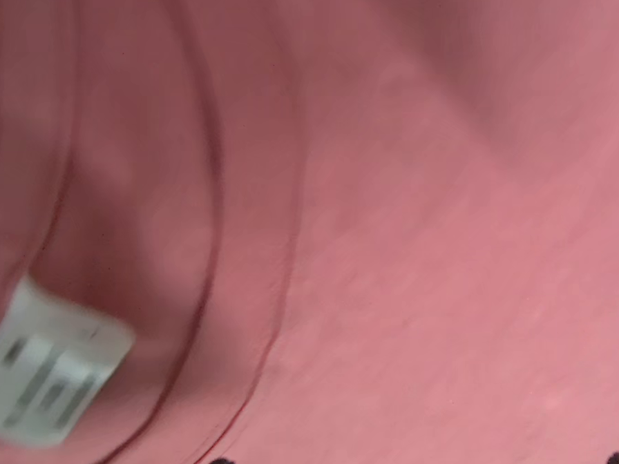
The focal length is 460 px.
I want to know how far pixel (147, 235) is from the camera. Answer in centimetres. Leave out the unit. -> 10.6
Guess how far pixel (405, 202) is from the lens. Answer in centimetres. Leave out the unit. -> 12.5
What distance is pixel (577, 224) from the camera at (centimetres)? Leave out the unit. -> 15.5
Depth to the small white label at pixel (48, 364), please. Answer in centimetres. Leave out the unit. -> 10.8
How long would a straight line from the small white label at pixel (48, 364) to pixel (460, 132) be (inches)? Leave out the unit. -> 4.2
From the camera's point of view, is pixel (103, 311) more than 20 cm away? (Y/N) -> N.
